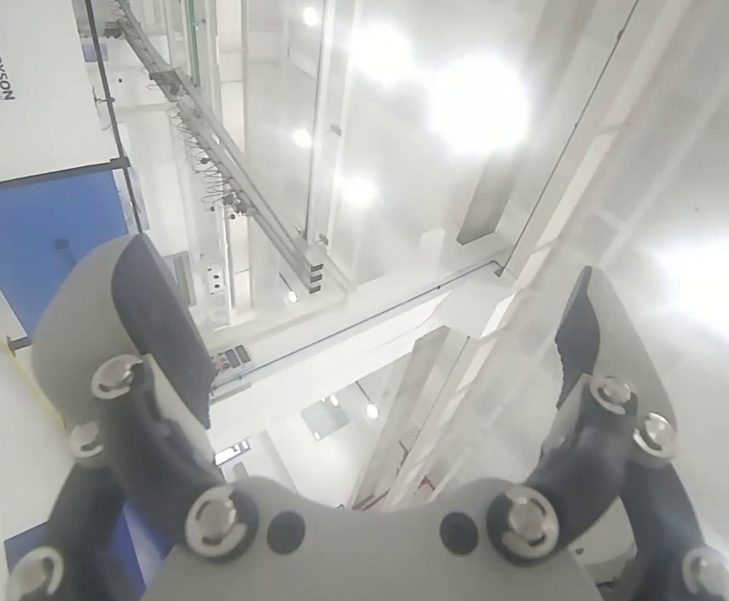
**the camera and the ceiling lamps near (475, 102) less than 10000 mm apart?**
yes

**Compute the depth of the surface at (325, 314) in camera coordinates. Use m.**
5.675 m

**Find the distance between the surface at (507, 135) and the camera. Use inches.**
233.5 in

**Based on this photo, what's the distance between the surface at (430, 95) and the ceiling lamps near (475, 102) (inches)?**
27.3 in

